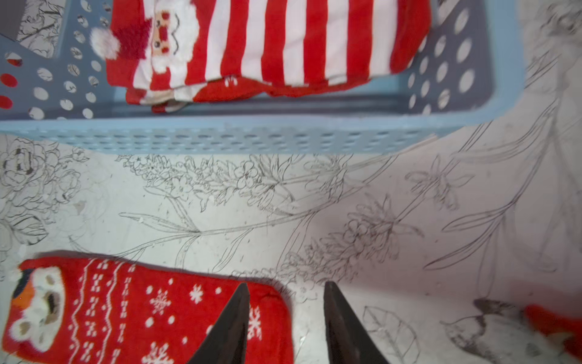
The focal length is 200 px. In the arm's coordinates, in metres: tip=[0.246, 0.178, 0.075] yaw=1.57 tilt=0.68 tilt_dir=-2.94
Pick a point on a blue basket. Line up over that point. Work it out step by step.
Blue basket: at (403, 95)
Going straight down, the gripper lands at: (300, 266)
Error right in the picture ≈ 0.081 m
Error up in the picture ≈ 0.122 m
Picture right, in the arm's axes = (cos(yaw), sin(yaw)) = (cos(1.57), sin(1.57)) = (0.001, 1.000)
Picture up, in the arm's axes = (-sin(yaw), cos(yaw)) = (-1.000, 0.001)
Move = error right × picture right + error up × picture up = 0.081 × (0.001, 1.000) + 0.122 × (-1.000, 0.001) = (-0.122, 0.081) m
Target = tip + move = (0.246, 0.178) + (-0.122, 0.081) = (0.124, 0.259) m
Length of the move = √((-0.122)² + 0.081²) = 0.146 m
Already lined up (within 0.02 m)? 0.146 ≥ 0.02, so no
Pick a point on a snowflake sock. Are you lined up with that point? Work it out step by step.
Snowflake sock: at (98, 311)
Going straight down, the gripper lands at: (300, 266)
Error right in the picture ≈ -0.166 m
Error up in the picture ≈ -0.038 m
Picture right, in the arm's axes = (cos(yaw), sin(yaw)) = (cos(1.57), sin(1.57)) = (0.001, 1.000)
Picture up, in the arm's axes = (-sin(yaw), cos(yaw)) = (-1.000, 0.001)
Move = error right × picture right + error up × picture up = -0.166 × (0.001, 1.000) + (-0.038) × (-1.000, 0.001) = (0.038, -0.166) m
Target = tip + move = (0.246, 0.178) + (0.038, -0.166) = (0.284, 0.012) m
Length of the move = √(0.038² + (-0.166)²) = 0.170 m
Lined up (within 0.02 m)? 0.170 ≥ 0.02, so no
